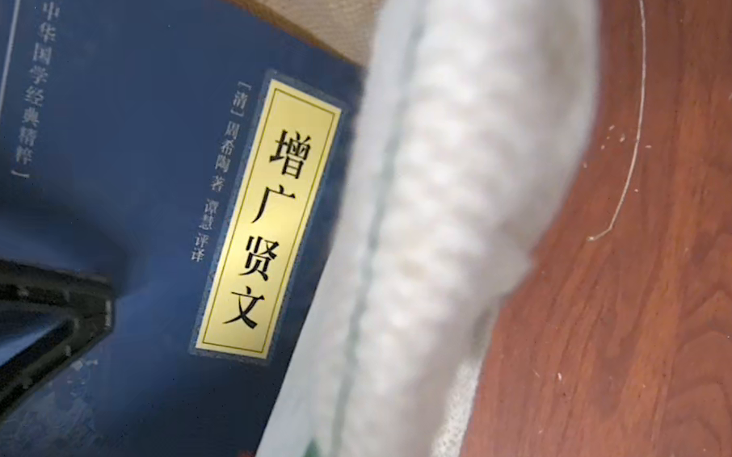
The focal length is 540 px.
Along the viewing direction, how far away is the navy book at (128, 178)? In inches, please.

6.6 in.

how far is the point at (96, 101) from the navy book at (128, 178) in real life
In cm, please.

2.3 cm.

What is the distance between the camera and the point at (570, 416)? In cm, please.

26.3 cm.

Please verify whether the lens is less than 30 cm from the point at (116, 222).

Yes.

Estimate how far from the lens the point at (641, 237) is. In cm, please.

26.2 cm.

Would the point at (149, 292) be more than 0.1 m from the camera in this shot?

Yes.

